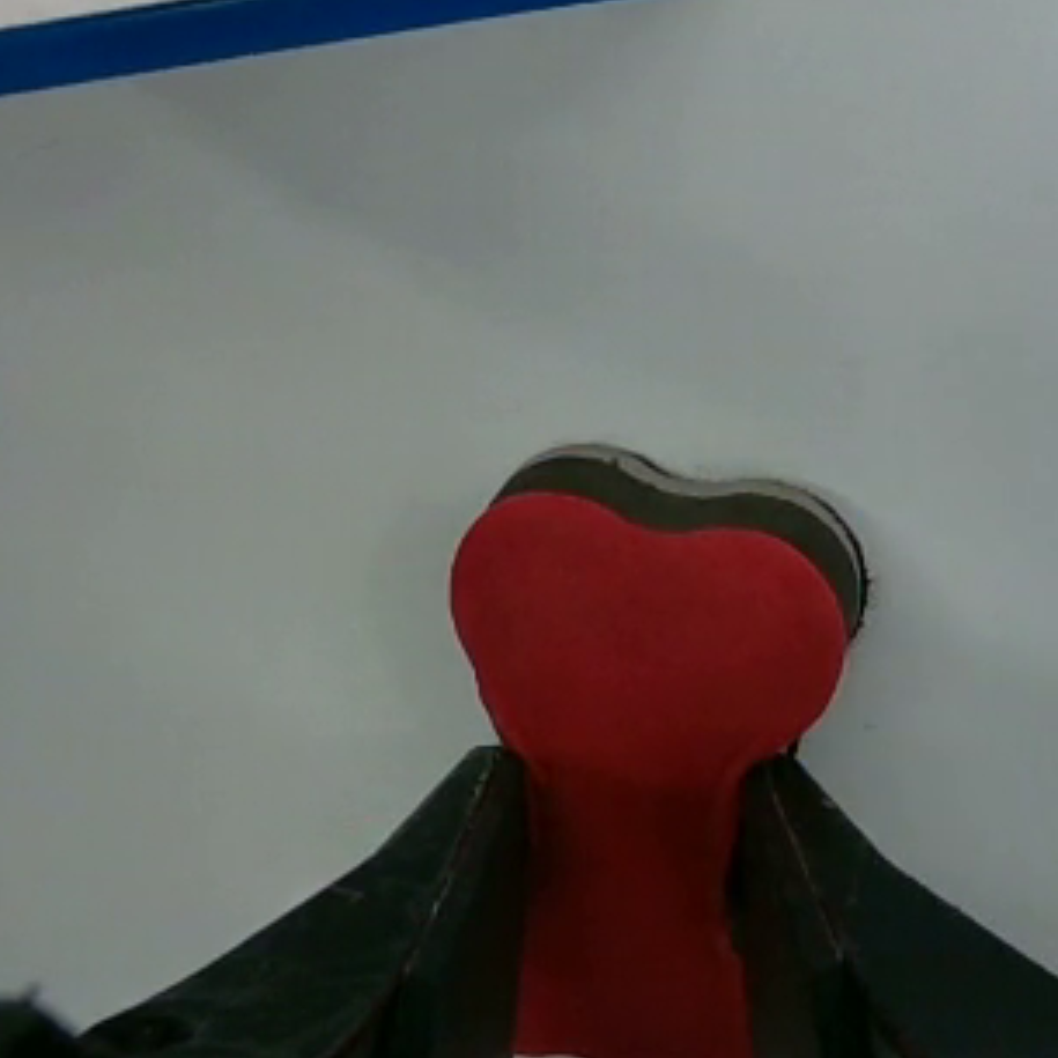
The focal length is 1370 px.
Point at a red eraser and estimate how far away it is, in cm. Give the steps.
Position in the image: (650, 646)
Edge pixels: (539, 1057), (686, 479)
Apparent size = √((686 − 539)² + (1057 − 479)²) = 596 px
Physical size ≈ 6.3 cm
Distance = focal length × physical size / apparent size = 1370 × 6.3 / 596 = 14.5 cm
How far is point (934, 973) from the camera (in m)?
0.084
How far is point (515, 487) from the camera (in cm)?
13.4
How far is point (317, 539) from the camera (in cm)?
14.2
